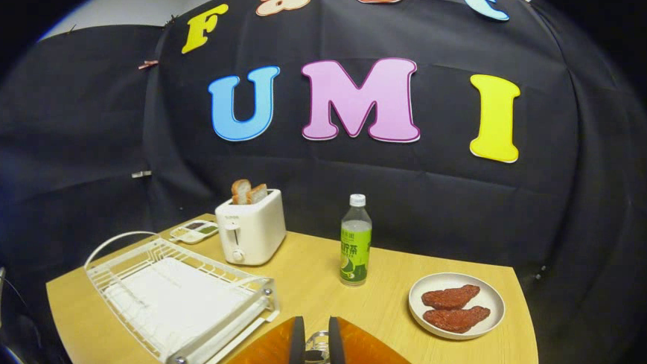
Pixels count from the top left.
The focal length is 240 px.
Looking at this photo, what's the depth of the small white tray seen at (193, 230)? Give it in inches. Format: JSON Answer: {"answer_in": 28.4}
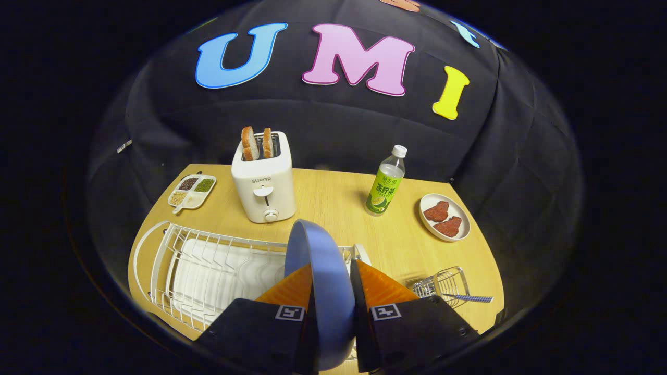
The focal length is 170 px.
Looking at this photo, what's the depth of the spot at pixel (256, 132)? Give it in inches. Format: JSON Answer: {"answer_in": 18.8}
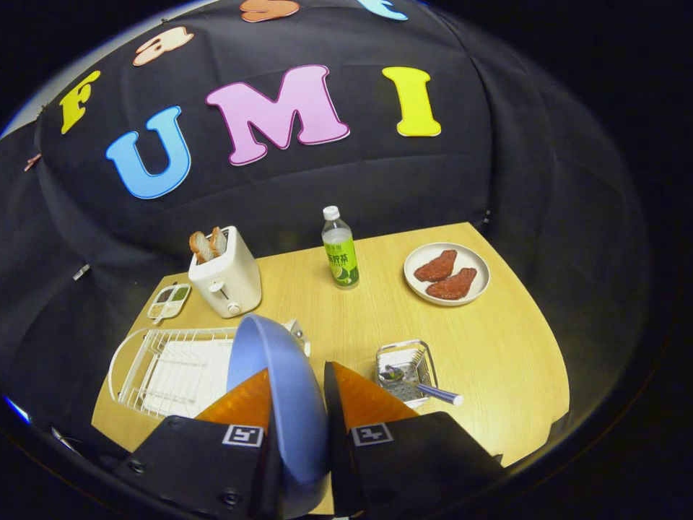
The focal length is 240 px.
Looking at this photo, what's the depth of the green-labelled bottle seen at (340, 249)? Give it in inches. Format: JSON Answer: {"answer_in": 18.0}
